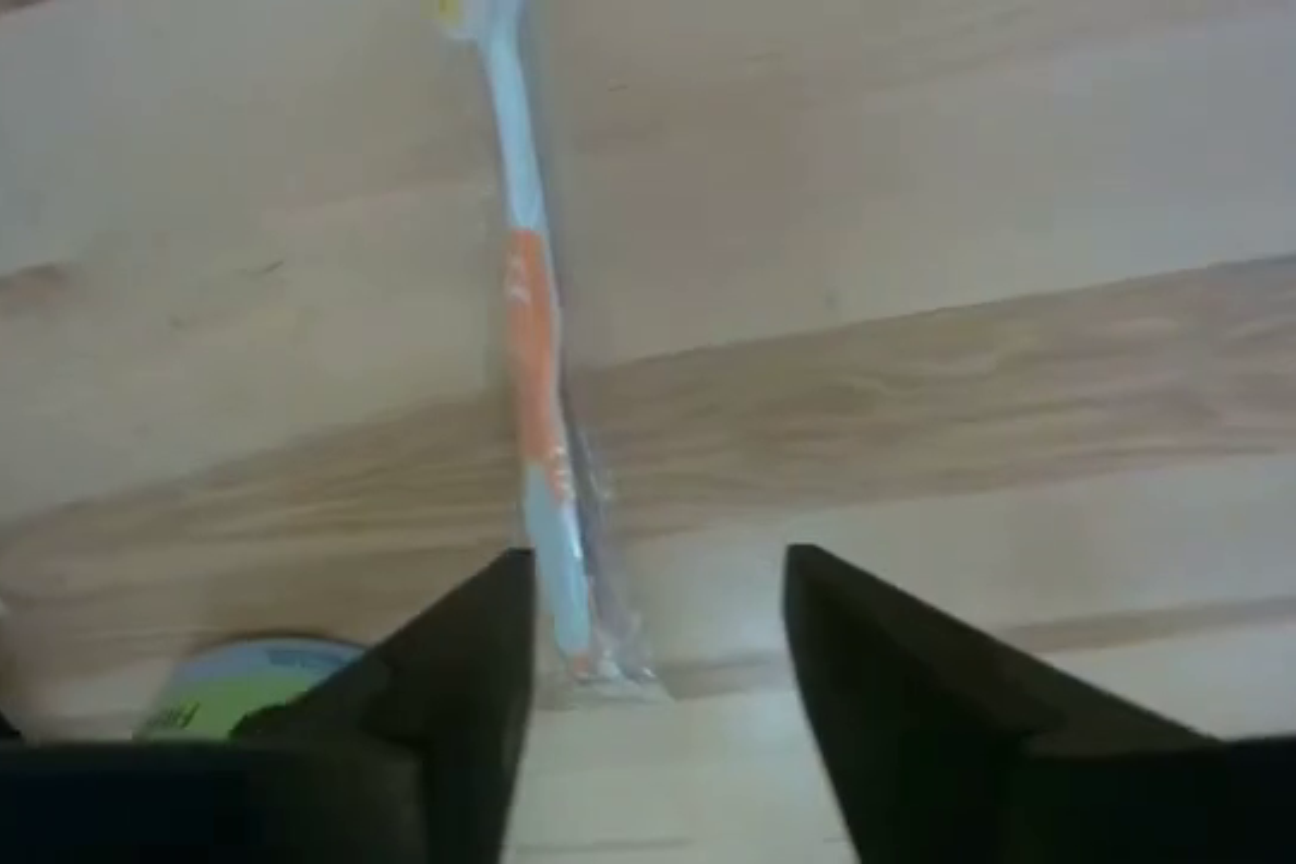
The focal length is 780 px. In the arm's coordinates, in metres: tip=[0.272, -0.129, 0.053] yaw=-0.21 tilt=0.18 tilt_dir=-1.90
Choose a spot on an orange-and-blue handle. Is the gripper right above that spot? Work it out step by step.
Orange-and-blue handle: pixel (534, 361)
Going straight down, the gripper lands at: (653, 375)
Error right in the image ~ -0.025 m
Error up in the image ~ 0.003 m
Image right, in the arm's axes = (cos(yaw), sin(yaw)) = (cos(-0.21), sin(-0.21)) = (0.978, -0.208)
Image up, in the arm's axes = (-sin(yaw), cos(yaw)) = (0.208, 0.978)
Move = error right * image right + error up * image up = -0.025 * (0.978, -0.208) + 0.003 * (0.208, 0.978) = (-0.024, 0.008) m
New position = tip + move = (0.272, -0.129) + (-0.024, 0.008) = (0.248, -0.121) m
Length of the move = sqrt((-0.024)**2 + 0.008**2) = 0.025 m
Lined up (within 0.02 m)? 0.025 >= 0.02, so no
